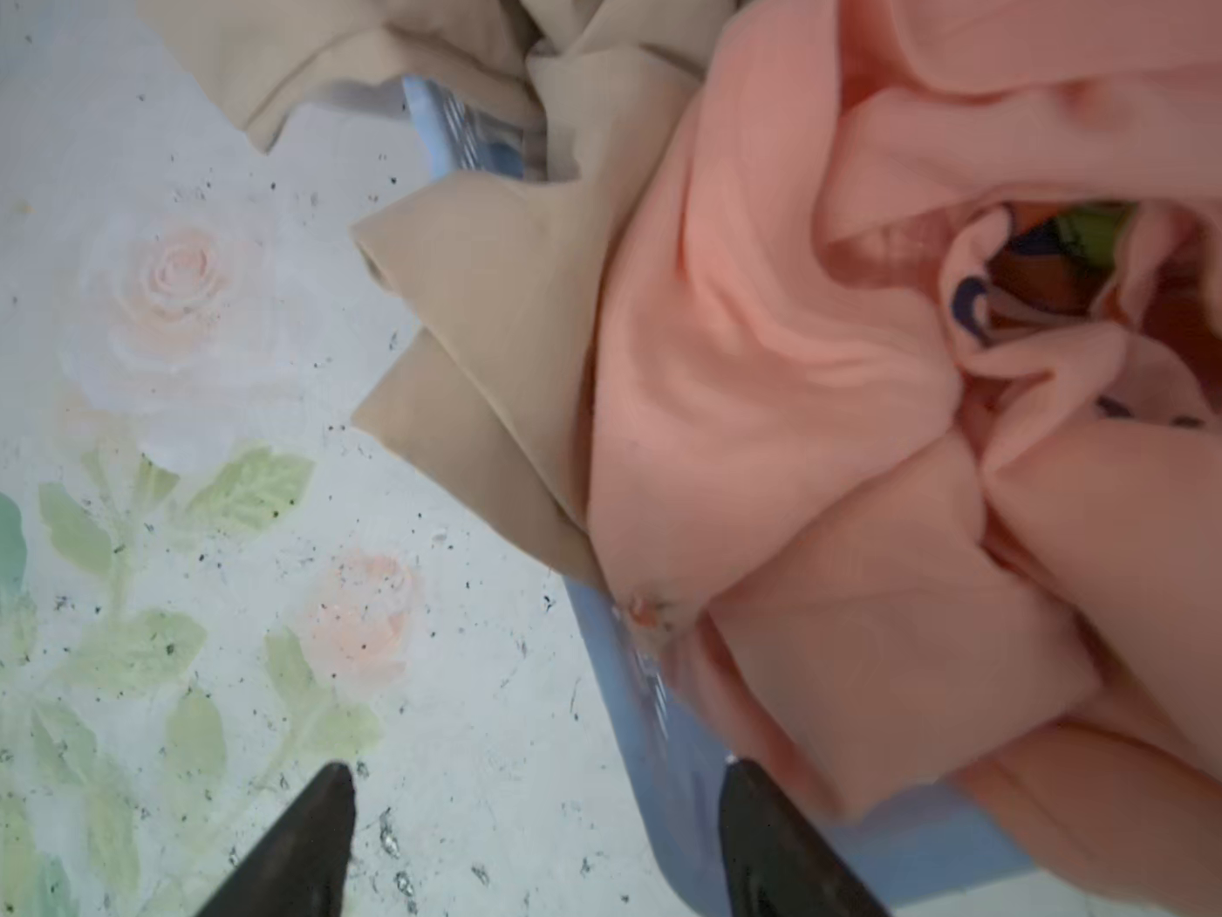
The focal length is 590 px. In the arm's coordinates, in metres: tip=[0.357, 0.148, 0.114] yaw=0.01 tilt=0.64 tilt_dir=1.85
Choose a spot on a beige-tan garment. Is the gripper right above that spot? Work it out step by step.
Beige-tan garment: pixel (563, 12)
Going straight down, the gripper lands at: (592, 668)
Offset right in the image ≈ 0.002 m
Offset up in the image ≈ 0.154 m
Image right, in the arm's axes = (cos(yaw), sin(yaw)) = (cos(0.01), sin(0.01)) = (1.000, 0.010)
Image up, in the arm's axes = (-sin(yaw), cos(yaw)) = (-0.010, 1.000)
Move = offset right × image right + offset up × image up = 0.002 × (1.000, 0.010) + 0.154 × (-0.010, 1.000) = (0.000, 0.154) m
Goal = tip + move = (0.357, 0.148) + (0.000, 0.154) = (0.357, 0.302) m
Length of the move = √(0.000² + 0.154²) = 0.154 m
Lined up (within 0.02 m)? 0.154 ≥ 0.02, so no
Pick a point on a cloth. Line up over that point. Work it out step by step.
Cloth: pixel (1017, 557)
Going straight down, the gripper lands at: (592, 668)
Offset right in the image ≈ 0.078 m
Offset up in the image ≈ 0.035 m
Image right, in the arm's axes = (cos(yaw), sin(yaw)) = (cos(0.01), sin(0.01)) = (1.000, 0.010)
Image up, in the arm's axes = (-sin(yaw), cos(yaw)) = (-0.010, 1.000)
Move = offset right × image right + offset up × image up = 0.078 × (1.000, 0.010) + 0.035 × (-0.010, 1.000) = (0.078, 0.036) m
Goal = tip + move = (0.357, 0.148) + (0.078, 0.036) = (0.435, 0.184) m
Length of the move = √(0.078² + 0.036²) = 0.086 m
Lined up to begin with (within 0.02 m)? 0.086 ≥ 0.02, so no
